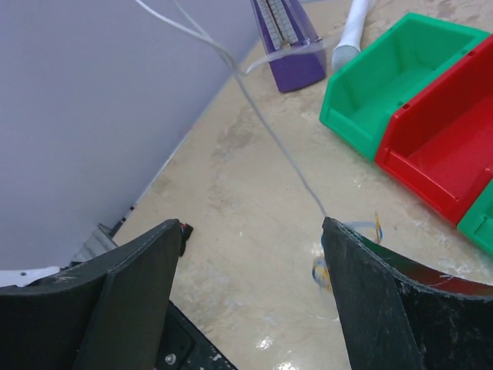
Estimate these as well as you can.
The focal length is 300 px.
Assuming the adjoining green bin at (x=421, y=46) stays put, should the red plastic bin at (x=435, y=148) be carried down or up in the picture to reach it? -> up
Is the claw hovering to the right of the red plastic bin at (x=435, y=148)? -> no
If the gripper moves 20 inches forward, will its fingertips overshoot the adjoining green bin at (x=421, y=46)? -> yes
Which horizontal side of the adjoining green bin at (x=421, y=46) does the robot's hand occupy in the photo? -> left
